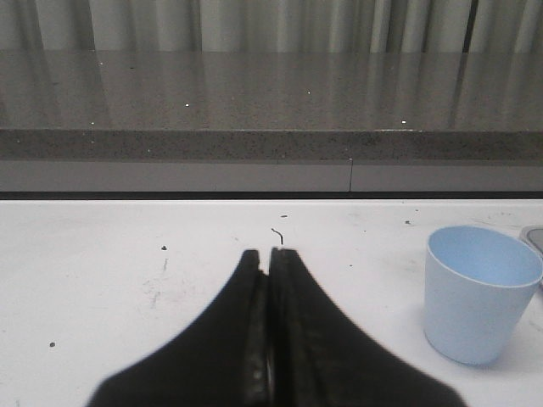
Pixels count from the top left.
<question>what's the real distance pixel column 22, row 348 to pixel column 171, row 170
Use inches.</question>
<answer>They're about 10.4 in apart.</answer>
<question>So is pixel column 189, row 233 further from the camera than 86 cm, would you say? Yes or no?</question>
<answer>No</answer>
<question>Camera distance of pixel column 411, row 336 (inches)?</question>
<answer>Around 13.2 in.</answer>
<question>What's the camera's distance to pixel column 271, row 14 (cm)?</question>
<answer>Looks like 108.4 cm.</answer>
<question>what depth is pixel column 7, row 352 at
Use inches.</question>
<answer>It's roughly 12.6 in from the lens.</answer>
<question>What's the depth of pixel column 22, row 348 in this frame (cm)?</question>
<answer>Roughly 32.4 cm.</answer>
